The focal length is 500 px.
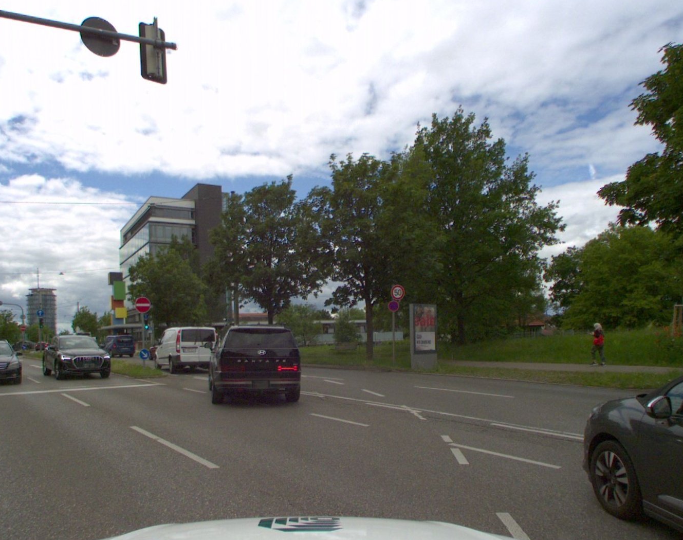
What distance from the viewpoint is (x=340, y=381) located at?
15524 millimetres

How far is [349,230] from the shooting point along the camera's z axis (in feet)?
67.5

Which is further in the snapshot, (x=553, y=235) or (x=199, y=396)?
(x=553, y=235)

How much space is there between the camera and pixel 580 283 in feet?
181

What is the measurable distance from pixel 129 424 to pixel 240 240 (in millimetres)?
19343

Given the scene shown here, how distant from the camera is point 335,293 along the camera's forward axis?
24.6 meters

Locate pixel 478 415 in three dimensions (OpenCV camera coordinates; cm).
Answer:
(245, 263, 913)

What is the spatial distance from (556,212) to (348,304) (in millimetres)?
13152

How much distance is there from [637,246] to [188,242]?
5103 centimetres

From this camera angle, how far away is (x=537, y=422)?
8468 mm

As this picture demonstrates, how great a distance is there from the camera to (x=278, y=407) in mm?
9753

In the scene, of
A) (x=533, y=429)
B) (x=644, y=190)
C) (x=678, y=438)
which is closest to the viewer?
(x=678, y=438)

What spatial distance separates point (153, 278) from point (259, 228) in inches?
749

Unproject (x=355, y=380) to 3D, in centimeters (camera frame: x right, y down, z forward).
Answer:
(38, 352, 1585)

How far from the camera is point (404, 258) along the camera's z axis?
22.9 meters

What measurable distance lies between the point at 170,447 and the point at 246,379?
3.14 metres

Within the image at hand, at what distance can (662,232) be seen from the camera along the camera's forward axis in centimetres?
1560

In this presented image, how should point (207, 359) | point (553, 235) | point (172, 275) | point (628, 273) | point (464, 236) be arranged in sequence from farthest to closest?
point (628, 273), point (172, 275), point (553, 235), point (464, 236), point (207, 359)

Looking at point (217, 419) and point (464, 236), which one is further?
point (464, 236)

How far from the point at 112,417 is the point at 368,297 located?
15860 millimetres

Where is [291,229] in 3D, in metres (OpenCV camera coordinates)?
(-3.05, -2.27, 29.10)

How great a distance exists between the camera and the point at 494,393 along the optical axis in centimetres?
1255

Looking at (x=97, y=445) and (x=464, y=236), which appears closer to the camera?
(x=97, y=445)
